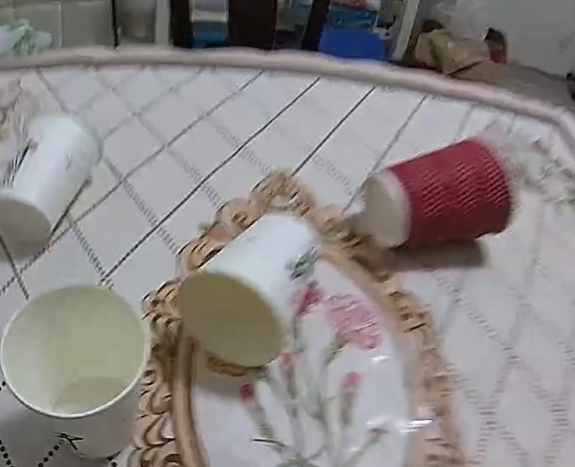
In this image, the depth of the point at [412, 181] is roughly 0.395 meters.
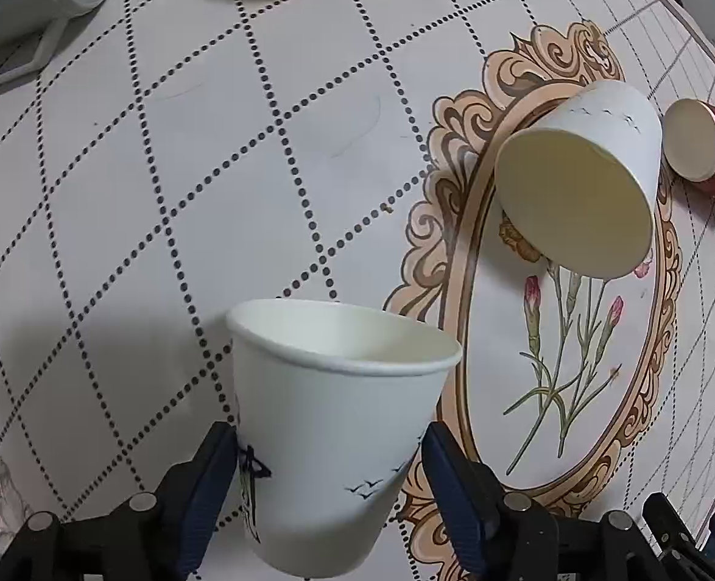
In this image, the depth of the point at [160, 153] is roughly 0.136 meters.
